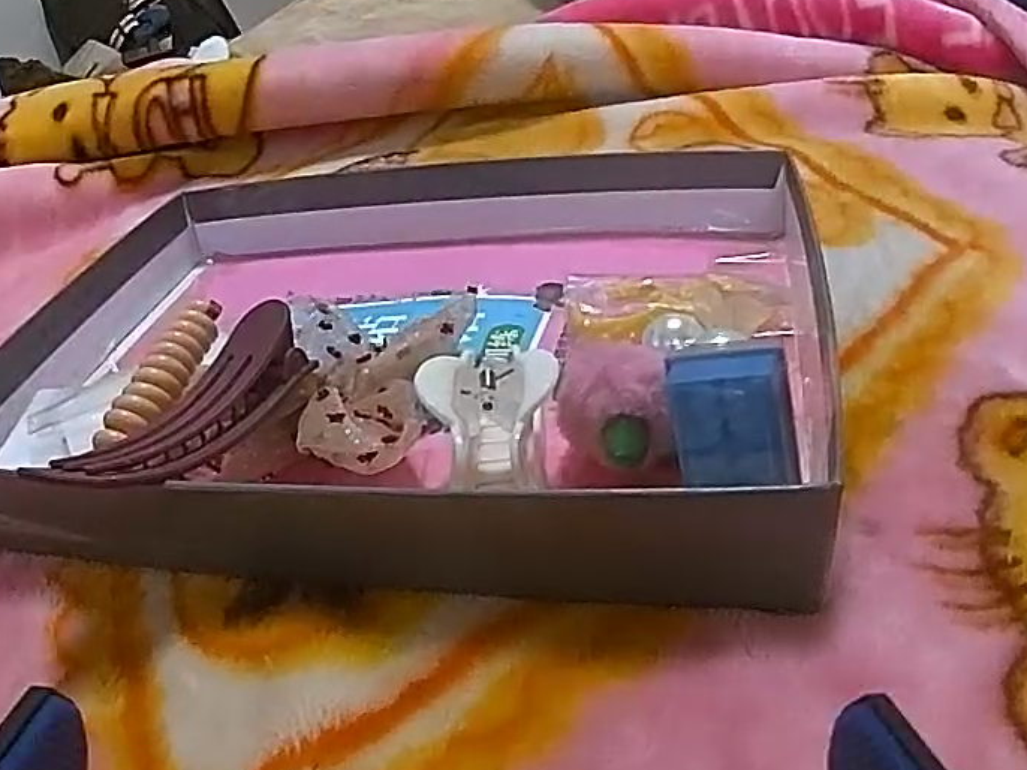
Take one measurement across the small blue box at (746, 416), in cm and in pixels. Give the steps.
Real size: about 3.1 cm
Edges: (673, 426), (792, 410)
Size in the image = sqrt((792 - 673)^2 + (426 - 410)^2) = 120 px
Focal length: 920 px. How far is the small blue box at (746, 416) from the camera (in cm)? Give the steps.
Depth = focal length * real size / size in the image = 920 * 3.1 / 120 = 23.8 cm
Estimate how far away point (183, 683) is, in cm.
23.6
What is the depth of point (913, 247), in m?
0.35
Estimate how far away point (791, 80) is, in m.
0.51
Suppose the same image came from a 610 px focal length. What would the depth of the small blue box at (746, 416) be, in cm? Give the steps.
Depth = focal length * real size / size in the image = 610 * 3.1 / 120 = 15.8 cm
